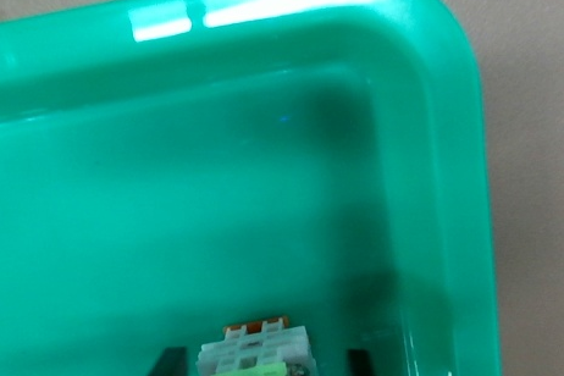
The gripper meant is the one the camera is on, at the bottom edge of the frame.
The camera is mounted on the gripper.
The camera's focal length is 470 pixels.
Q: Does the green tray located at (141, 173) lie on the left-hand or right-hand side of the gripper?
A: Left
Q: wrist camera: gripper needs up or down to point at the green tray?
A: Up
